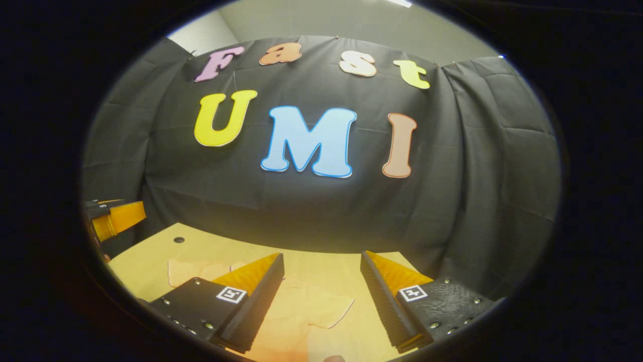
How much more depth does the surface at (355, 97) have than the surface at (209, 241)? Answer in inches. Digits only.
3.4
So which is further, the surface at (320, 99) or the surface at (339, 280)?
surface at (320, 99)
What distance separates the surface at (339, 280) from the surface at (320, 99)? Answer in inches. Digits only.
30.1
